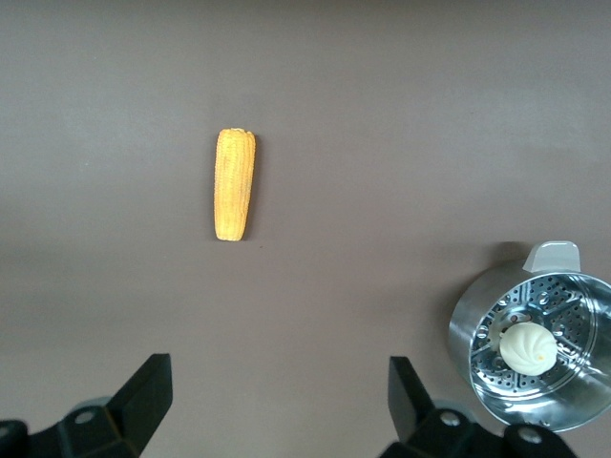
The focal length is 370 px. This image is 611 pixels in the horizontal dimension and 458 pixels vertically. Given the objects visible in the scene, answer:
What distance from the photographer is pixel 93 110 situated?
0.52m

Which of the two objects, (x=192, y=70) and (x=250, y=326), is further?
(x=250, y=326)

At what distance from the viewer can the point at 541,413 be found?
55.8 cm

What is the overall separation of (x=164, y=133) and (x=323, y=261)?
296 millimetres

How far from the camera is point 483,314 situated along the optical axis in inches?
19.33

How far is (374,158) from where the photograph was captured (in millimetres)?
535

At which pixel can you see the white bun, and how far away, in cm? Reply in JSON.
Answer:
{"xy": [527, 348], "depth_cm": 53.2}

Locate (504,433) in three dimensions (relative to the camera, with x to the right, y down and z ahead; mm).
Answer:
(54, 56, 101)

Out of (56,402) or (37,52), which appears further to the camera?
(56,402)

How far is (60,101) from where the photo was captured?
1.692ft

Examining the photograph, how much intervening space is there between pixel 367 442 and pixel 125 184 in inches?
22.15

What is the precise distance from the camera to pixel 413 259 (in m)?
0.56

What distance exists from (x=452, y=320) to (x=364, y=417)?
217 mm

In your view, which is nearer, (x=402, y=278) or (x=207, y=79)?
(x=207, y=79)

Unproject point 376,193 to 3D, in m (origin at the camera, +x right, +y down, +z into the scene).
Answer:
(0.101, -0.055, 0.543)

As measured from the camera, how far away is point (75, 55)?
1.660 ft

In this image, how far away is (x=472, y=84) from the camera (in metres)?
0.52

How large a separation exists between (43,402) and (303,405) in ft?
1.38
